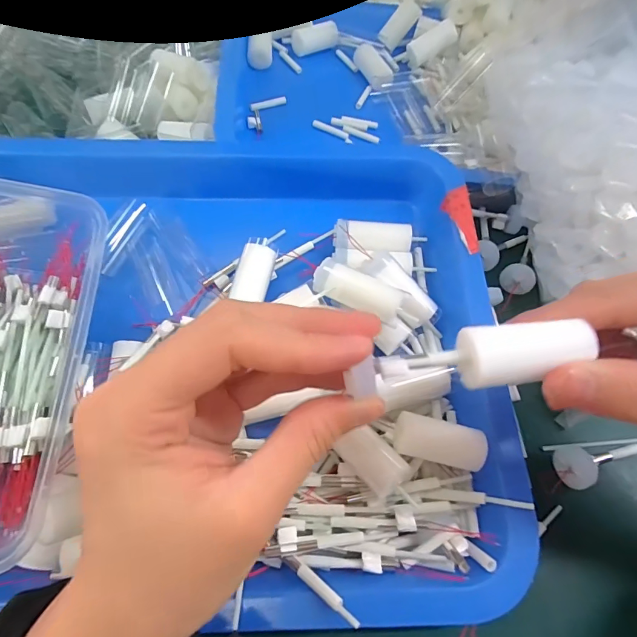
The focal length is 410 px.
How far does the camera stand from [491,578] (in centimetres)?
17.4

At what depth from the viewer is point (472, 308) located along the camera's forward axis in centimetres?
22.7

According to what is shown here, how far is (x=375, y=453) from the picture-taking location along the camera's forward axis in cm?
19.3

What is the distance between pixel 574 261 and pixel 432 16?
0.296 m

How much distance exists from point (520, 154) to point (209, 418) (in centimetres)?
25.4

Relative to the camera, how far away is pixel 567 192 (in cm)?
24.4

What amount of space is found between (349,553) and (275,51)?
39.7 centimetres

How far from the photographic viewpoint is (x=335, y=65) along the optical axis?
0.376m

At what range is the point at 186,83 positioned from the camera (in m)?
0.334

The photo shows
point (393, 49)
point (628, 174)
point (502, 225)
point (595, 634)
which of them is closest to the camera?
point (595, 634)

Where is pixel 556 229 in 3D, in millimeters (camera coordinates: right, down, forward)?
(145, -54, 250)

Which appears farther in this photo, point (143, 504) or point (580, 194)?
point (580, 194)

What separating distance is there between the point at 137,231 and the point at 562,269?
10.38 inches

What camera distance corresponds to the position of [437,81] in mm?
357

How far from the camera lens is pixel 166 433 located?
4.37 inches

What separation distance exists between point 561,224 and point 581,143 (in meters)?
0.047

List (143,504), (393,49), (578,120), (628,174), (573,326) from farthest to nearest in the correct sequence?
(393,49) → (578,120) → (628,174) → (573,326) → (143,504)

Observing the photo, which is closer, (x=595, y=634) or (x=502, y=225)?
(x=595, y=634)

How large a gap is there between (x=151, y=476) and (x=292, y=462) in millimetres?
40

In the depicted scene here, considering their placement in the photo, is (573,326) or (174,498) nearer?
(174,498)

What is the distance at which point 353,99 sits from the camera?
0.353 meters

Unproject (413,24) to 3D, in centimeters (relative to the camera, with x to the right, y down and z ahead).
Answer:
(8.8, -27.1, 37.8)

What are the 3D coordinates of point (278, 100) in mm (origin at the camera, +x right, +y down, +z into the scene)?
(-33, -180, 338)
